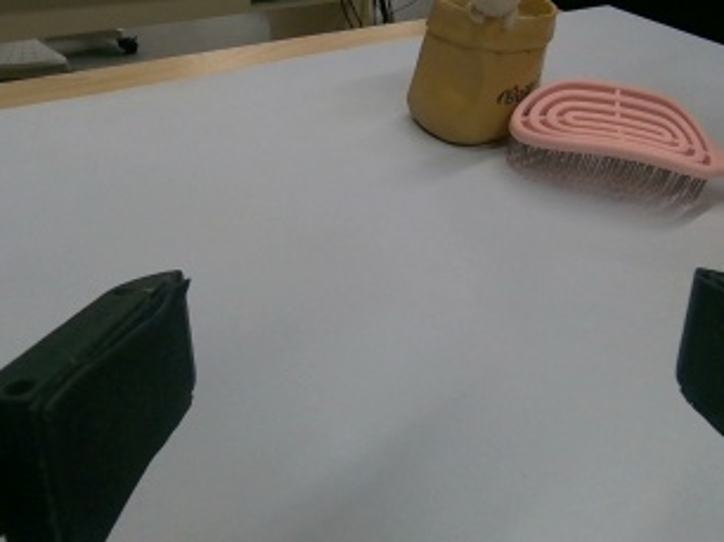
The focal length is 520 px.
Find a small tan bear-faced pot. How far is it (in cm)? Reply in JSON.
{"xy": [479, 62], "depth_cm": 29.1}
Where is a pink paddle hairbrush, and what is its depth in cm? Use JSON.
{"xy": [609, 140], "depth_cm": 27.9}
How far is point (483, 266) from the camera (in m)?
0.240
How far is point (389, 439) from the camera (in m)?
0.169
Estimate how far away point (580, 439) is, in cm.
17.6
